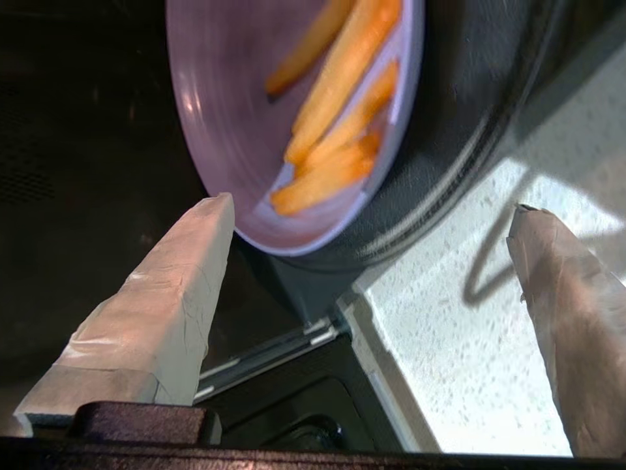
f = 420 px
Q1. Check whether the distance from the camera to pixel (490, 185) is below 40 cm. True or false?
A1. true

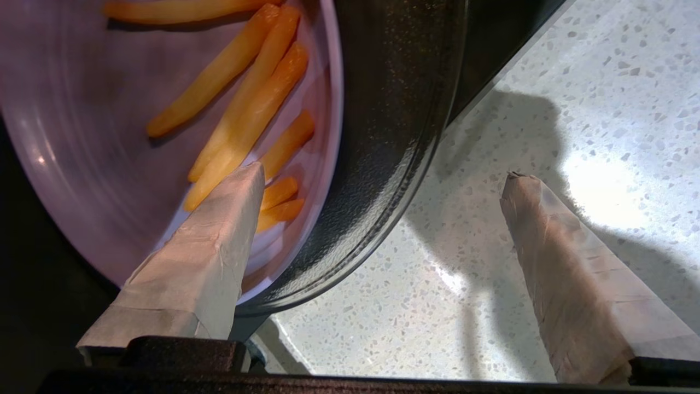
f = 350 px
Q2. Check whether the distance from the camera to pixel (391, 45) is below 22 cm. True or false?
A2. true

